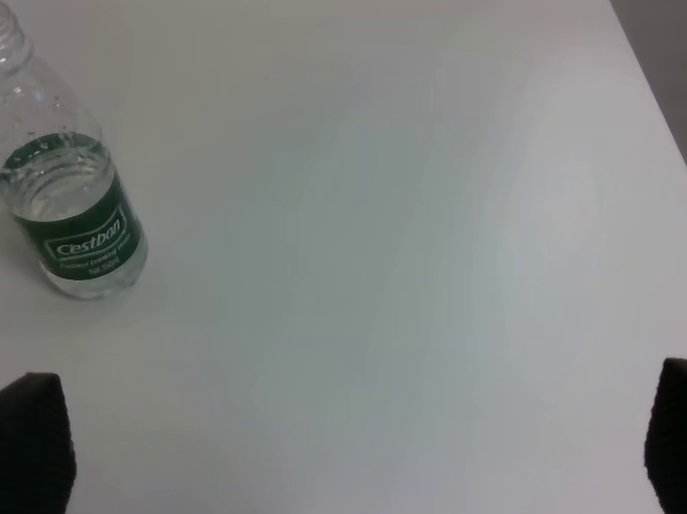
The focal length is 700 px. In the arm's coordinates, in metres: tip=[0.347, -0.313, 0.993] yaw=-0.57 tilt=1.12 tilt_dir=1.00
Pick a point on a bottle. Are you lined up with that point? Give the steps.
Bottle: at (43, 153)
Where the gripper would land if lowered vertically: below the image
Gap right in the image ≈ -0.138 m
Gap up in the image ≈ 0.200 m
Image right, in the arm's axes = (cos(yaw), sin(yaw)) = (cos(-0.57), sin(-0.57)) = (0.842, -0.540)
Image up, in the arm's axes = (-sin(yaw), cos(yaw)) = (0.540, 0.842)
Move = gap right × image right + gap up × image up = -0.138 × (0.842, -0.540) + 0.200 × (0.540, 0.842) = (-0.008, 0.243) m
New position = tip + move = (0.347, -0.313) + (-0.008, 0.243) = (0.339, -0.070) m
Length of the move = √((-0.008)² + 0.243²) = 0.243 m
Lined up (within 0.02 m)? 0.243 ≥ 0.02, so no
